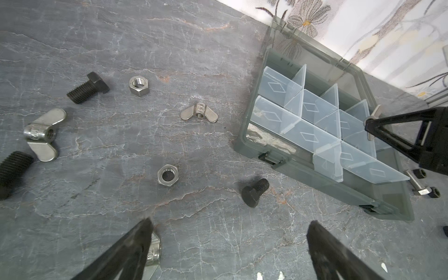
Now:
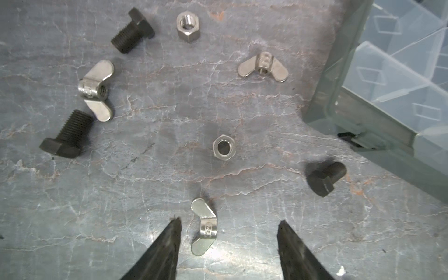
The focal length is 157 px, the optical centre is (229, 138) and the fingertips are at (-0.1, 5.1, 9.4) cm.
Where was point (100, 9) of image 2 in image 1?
[59, 71]
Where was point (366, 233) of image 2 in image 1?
[295, 236]
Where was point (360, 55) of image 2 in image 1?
[259, 103]
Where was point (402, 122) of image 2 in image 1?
[302, 146]
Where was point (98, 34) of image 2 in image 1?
[53, 89]
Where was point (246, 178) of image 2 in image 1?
[190, 201]
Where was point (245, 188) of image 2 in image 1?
[189, 210]
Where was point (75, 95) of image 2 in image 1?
[16, 139]
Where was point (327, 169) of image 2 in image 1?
[255, 185]
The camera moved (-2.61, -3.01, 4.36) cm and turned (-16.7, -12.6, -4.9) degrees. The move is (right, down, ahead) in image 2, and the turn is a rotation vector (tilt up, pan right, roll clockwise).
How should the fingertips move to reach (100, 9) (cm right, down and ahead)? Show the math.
In image 1: (59, 71)
Lens distortion: small
Without the rotation = (59, 71) rotated by (16.7, 12.6, 4.9) degrees = (106, 15)
Parallax in x = 106 - 100 = 6 px, too small to triangulate
Depth: about 17.1 cm
Right of the camera: about -14.1 cm
Down from the camera: about -13.1 cm
Offset = (right, down, depth) - fingertips = (-14.1, -13.1, 17.1) - (-0.1, 5.1, 9.4) = (-14.0, -18.2, 7.7) cm
Would the fingertips close on that exact spot? no
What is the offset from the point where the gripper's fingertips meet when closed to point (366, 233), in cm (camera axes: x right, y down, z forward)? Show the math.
In image 1: (295, 236)
Lens distortion: small
Without the rotation = (295, 236) rotated by (16.7, 12.6, 4.9) degrees = (321, 194)
Parallax in x = 321 - 366 = -45 px
Pixels from centre = 321 - 229 = 92 px
Depth = (focal length * move right - pixels from centre * move ahead) / parallax = (157 * (-2.61) - 92 * 4.36) / (-45) = (-409.77 - 401.12) / (-45) = -810.89 / (-45) = 18.0 cm
Right of the camera: about 15.9 cm
Down from the camera: about 10.3 cm
Offset = (right, down, depth) - fingertips = (15.9, 10.3, 18.0) - (-0.1, 5.1, 9.4) = (16.0, 5.2, 8.6) cm
Would the fingertips close on that exact spot? no
